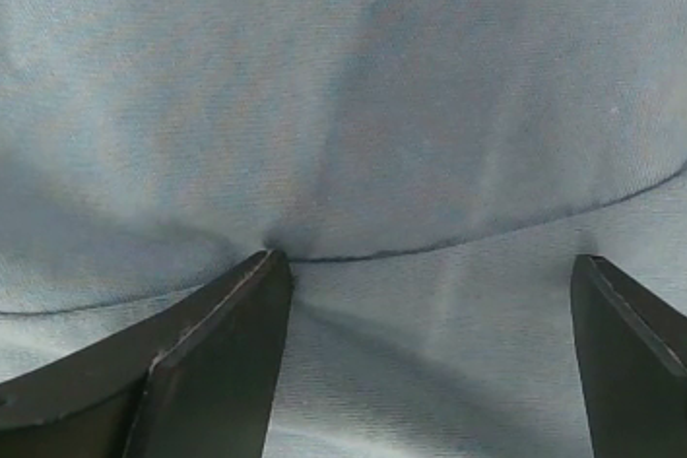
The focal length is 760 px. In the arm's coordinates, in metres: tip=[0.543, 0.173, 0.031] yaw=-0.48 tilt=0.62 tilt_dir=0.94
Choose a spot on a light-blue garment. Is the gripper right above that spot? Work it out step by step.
Light-blue garment: pixel (445, 4)
Going straight down, the gripper lands at: (419, 253)
Offset right in the image: about 0.004 m
Offset up in the image: about 0.051 m
Image right, in the arm's axes = (cos(yaw), sin(yaw)) = (cos(-0.48), sin(-0.48)) = (0.887, -0.462)
Image up, in the arm's axes = (-sin(yaw), cos(yaw)) = (0.462, 0.887)
Move = offset right * image right + offset up * image up = 0.004 * (0.887, -0.462) + 0.051 * (0.462, 0.887) = (0.027, 0.043) m
New position = tip + move = (0.543, 0.173) + (0.027, 0.043) = (0.570, 0.216) m
Length of the move = sqrt(0.027^2 + 0.043^2) = 0.051 m
Lined up (within 0.02 m)? 0.051 >= 0.02, so no
